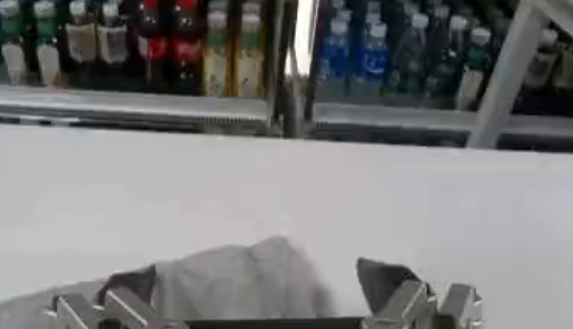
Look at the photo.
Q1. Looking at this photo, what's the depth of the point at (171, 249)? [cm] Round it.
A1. 24

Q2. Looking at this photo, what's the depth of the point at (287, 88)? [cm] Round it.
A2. 107

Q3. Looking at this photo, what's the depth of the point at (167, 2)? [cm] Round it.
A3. 107

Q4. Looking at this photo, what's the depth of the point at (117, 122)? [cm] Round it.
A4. 109

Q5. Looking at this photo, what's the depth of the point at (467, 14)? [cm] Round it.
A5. 117

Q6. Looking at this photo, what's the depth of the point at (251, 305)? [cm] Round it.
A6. 22

